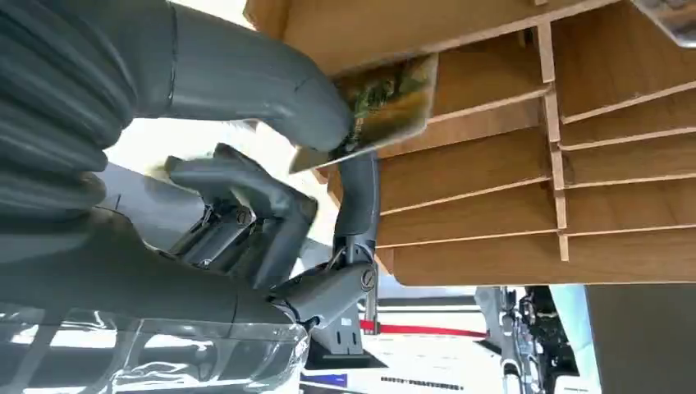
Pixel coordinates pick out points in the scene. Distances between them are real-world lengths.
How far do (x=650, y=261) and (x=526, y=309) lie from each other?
6.650ft

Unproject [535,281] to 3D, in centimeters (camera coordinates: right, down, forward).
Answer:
(10.2, 4.4, 19.2)

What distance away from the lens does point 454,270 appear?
220 millimetres

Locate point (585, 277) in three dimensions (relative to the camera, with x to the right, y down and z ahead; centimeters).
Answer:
(12.1, 3.9, 18.0)

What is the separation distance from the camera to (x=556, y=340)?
1762 mm

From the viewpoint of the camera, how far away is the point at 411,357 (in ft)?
25.265

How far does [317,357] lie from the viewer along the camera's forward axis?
4.119ft

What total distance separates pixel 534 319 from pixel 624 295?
1.918 m

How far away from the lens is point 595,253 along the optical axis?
0.597ft

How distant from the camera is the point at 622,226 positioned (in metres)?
0.156

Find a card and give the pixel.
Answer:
(386,103)

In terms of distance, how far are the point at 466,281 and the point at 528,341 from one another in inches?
77.79

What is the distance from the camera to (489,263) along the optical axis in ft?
0.691

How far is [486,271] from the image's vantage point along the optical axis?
210mm
